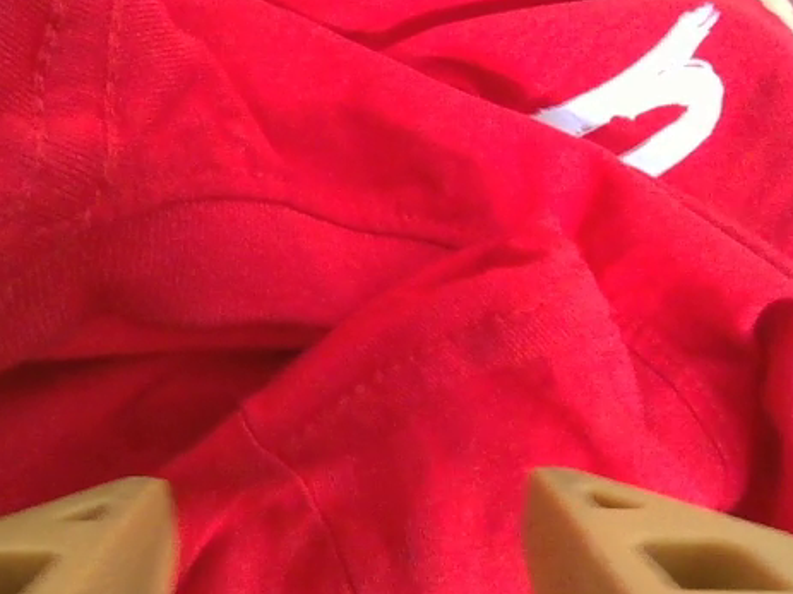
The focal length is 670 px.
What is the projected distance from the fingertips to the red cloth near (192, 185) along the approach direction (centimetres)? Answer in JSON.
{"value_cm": 3}

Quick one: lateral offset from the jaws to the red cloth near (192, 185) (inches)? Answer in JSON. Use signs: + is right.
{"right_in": -1}

